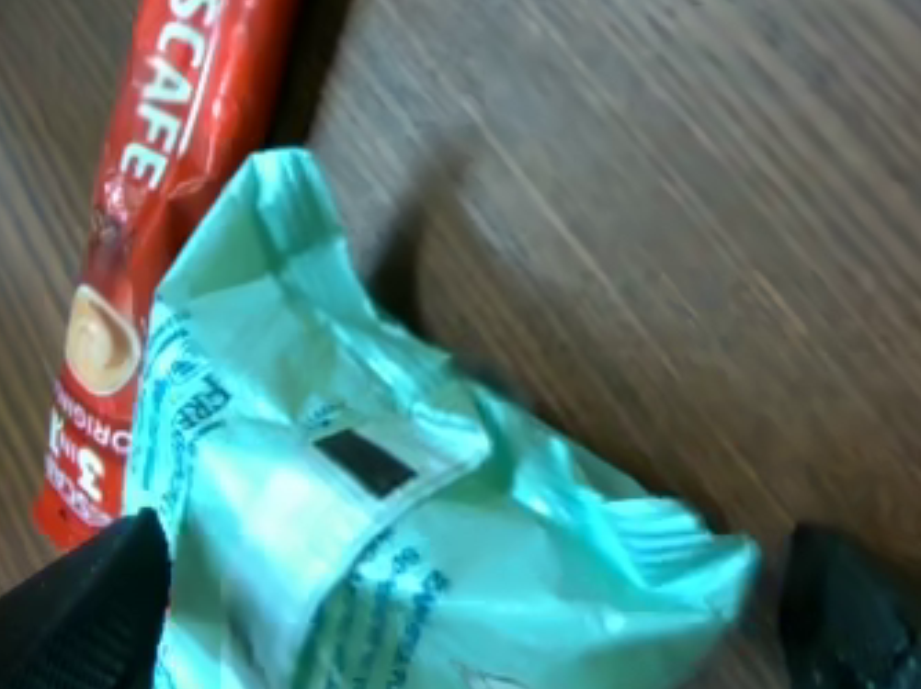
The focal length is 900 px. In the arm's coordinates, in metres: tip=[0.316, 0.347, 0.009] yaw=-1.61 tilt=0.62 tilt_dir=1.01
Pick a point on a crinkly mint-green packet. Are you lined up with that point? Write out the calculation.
Crinkly mint-green packet: pixel (428, 541)
Spot straight below the gripper: (475, 561)
Gap right in the image ≈ 0.001 m
Gap up in the image ≈ 0.007 m
Image right, in the arm's axes = (cos(yaw), sin(yaw)) = (cos(-1.61), sin(-1.61)) = (-0.039, -0.999)
Image up, in the arm's axes = (-sin(yaw), cos(yaw)) = (0.999, -0.039)
Move = gap right × image right + gap up × image up = 0.001 × (-0.039, -0.999) + 0.007 × (0.999, -0.039) = (0.007, -0.001) m
Goal = tip + move = (0.316, 0.347) + (0.007, -0.001) = (0.323, 0.346) m
Length of the move = √(0.007² + (-0.001)²) = 0.007 m
Lined up (within 0.02 m)? 0.007 < 0.02, so yes
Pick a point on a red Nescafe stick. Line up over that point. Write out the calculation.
Red Nescafe stick: pixel (199, 100)
Spot straight below the gripper: (475, 561)
Gap right in the image ≈ -0.053 m
Gap up in the image ≈ 0.049 m
Image right, in the arm's axes = (cos(yaw), sin(yaw)) = (cos(-1.61), sin(-1.61)) = (-0.039, -0.999)
Image up, in the arm's axes = (-sin(yaw), cos(yaw)) = (0.999, -0.039)
Move = gap right × image right + gap up × image up = -0.053 × (-0.039, -0.999) + 0.049 × (0.999, -0.039) = (0.051, 0.051) m
Goal = tip + move = (0.316, 0.347) + (0.051, 0.051) = (0.367, 0.398) m
Length of the move = √(0.051² + 0.051²) = 0.072 m
Lined up before moving (within 0.02 m)? 0.072 ≥ 0.02, so no
